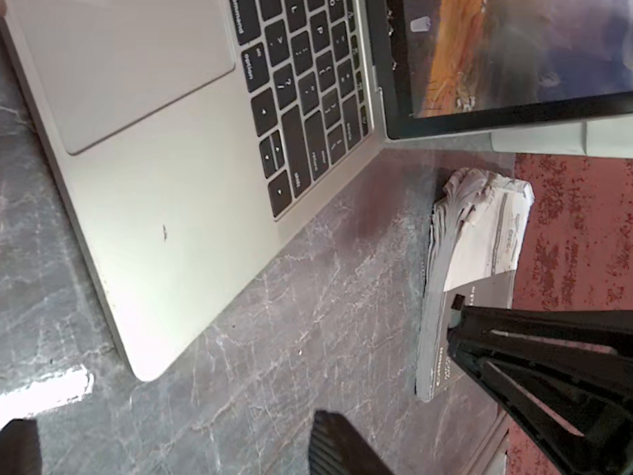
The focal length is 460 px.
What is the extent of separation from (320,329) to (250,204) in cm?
11.3

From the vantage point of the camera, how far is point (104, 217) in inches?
5.38

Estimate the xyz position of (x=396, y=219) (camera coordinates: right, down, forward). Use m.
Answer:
(0.052, -0.014, 0.368)

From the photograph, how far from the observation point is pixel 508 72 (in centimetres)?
28.6

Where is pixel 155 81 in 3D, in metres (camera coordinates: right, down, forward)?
(-0.054, -0.050, 0.147)

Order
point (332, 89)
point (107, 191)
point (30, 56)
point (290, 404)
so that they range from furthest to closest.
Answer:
point (290, 404)
point (332, 89)
point (107, 191)
point (30, 56)

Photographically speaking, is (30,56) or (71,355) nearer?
(30,56)

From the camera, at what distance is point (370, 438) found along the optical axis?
1.232 feet

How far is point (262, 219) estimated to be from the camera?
0.697 ft

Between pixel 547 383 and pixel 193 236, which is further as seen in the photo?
pixel 547 383

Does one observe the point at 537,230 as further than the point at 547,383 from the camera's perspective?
Yes

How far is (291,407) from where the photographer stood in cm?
27.5

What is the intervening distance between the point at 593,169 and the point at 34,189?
696mm

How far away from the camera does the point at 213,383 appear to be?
21.4 centimetres

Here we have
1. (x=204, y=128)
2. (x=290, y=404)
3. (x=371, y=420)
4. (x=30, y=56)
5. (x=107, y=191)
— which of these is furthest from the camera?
(x=371, y=420)

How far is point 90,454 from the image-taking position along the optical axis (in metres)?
0.16

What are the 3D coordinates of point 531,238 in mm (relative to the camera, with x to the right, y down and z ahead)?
(265, -5, 730)

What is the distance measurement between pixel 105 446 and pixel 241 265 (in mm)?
84

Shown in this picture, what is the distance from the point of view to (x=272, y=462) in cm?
26.6

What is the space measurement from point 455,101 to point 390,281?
131mm

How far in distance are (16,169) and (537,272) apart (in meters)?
0.71

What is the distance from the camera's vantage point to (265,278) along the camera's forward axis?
23.8cm
